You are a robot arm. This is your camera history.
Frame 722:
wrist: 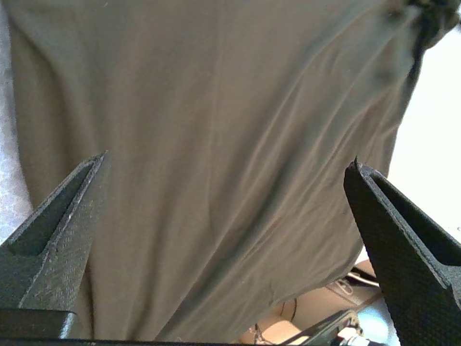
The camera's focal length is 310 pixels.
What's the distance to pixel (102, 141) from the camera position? 18.6 cm
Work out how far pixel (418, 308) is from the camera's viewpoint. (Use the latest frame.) 7.6 cm
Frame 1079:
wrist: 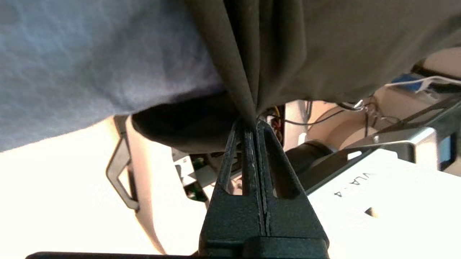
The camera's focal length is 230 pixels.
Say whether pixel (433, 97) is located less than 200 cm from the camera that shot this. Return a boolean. true
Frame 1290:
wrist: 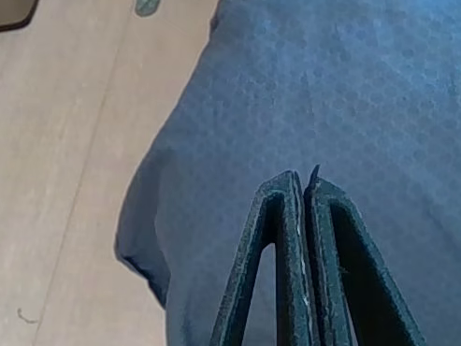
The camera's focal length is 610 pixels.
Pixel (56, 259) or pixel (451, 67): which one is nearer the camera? pixel (451, 67)
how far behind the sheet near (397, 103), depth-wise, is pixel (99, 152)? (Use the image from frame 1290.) 69.8 cm
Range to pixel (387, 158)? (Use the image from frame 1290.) 30.1 cm
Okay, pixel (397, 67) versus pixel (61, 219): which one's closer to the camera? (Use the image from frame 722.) pixel (61, 219)
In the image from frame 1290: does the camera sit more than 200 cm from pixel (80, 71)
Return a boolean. false
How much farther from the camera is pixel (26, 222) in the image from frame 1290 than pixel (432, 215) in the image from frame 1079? 73.4 cm
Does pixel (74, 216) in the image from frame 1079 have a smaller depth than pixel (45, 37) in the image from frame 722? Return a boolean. false
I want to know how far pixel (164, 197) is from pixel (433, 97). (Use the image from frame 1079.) 126.5 cm
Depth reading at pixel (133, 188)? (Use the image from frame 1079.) 55.4 cm
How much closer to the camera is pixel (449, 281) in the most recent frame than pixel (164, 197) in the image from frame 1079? 22.9 cm
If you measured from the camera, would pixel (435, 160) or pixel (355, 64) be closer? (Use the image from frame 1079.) pixel (355, 64)
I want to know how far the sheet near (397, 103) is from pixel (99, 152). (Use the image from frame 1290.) 76.0 cm
